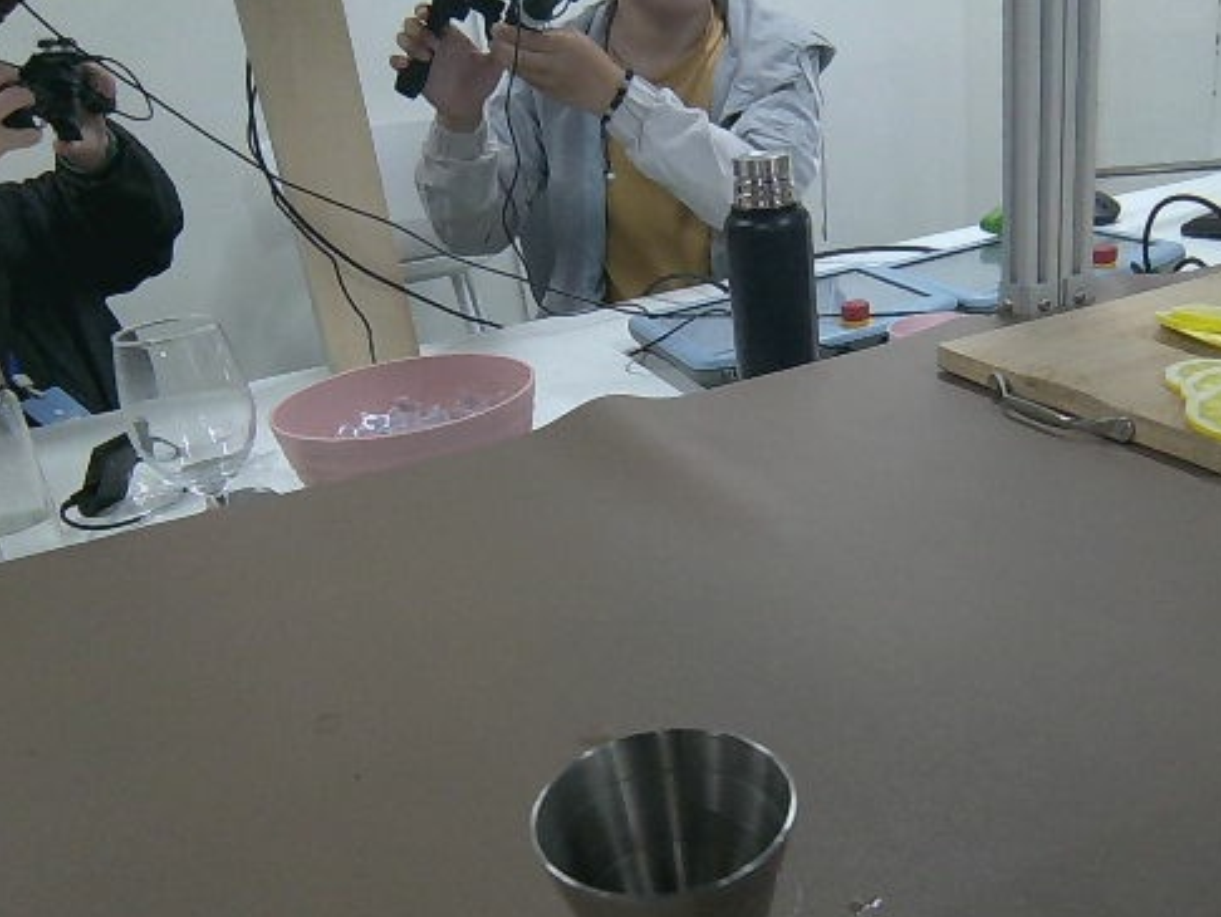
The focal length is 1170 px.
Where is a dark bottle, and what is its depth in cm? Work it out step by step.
Position in the image: (767, 229)
Opposite edges: (730, 267), (813, 261)
Size in pixels = sqrt((813 - 730)**2 + (267 - 261)**2) = 83 px
Actual size ~ 6.6 cm
Distance from the camera = focal length * actual size / size in pixels = 1170 * 6.6 / 83 = 93.0 cm
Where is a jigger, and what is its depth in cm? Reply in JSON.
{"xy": [659, 832], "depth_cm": 22.5}
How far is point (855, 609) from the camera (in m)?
0.50
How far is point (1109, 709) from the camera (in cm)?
41.6
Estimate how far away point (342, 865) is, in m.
0.38
